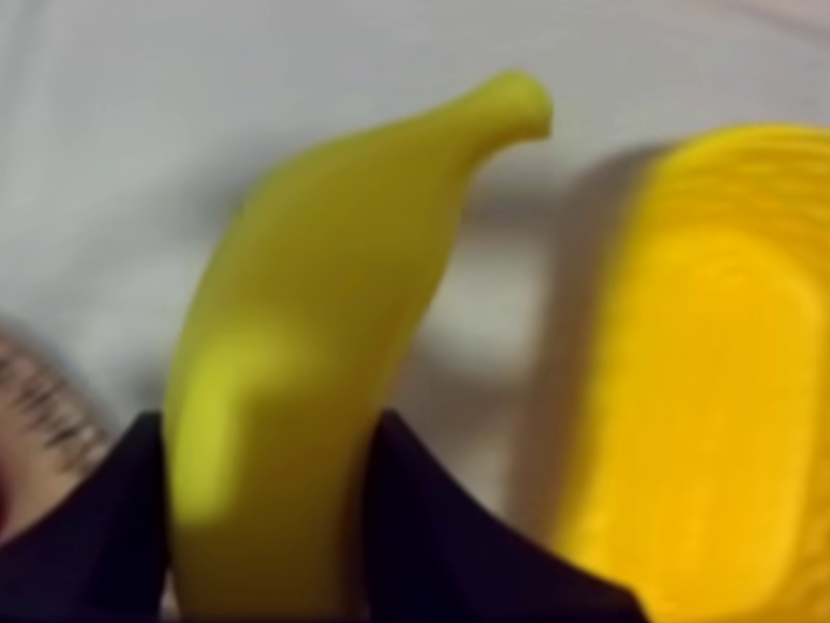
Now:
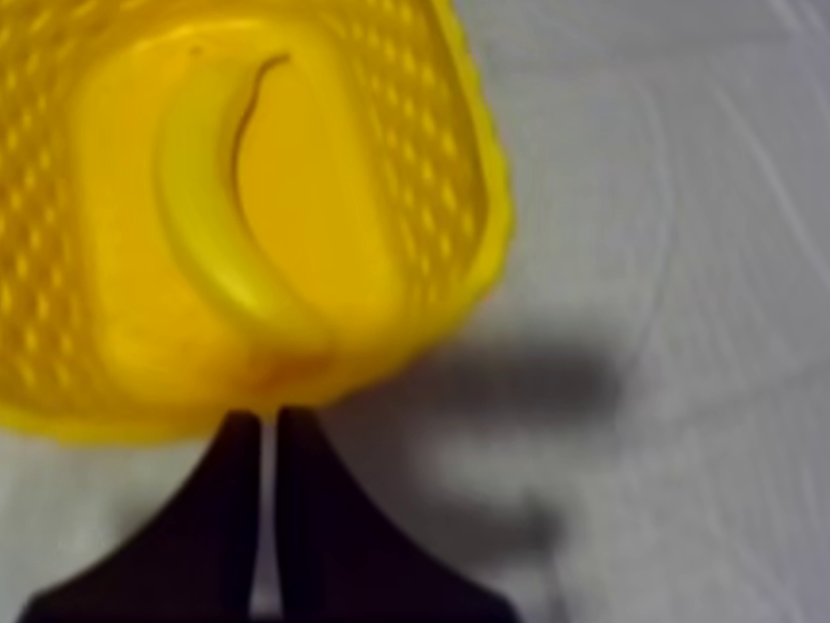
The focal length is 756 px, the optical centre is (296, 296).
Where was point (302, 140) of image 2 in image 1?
[782, 399]
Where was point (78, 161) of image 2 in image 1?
[606, 346]
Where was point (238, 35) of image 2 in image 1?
[767, 266]
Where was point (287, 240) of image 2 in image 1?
[741, 490]
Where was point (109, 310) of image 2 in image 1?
[588, 507]
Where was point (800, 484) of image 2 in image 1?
out of view
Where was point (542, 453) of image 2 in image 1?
out of view
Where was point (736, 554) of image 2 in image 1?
out of view
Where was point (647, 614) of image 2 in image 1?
out of view
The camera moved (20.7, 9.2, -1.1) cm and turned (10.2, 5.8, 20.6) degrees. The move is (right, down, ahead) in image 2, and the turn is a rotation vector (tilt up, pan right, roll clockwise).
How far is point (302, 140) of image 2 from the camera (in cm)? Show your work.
Same point in image 1: (782, 399)
Lens distortion: too large to triangulate
Estimated depth ≈ 32.4 cm
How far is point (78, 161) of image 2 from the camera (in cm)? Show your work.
Same point in image 1: (606, 346)
Lens distortion: too large to triangulate
Estimated depth ≈ 32.0 cm
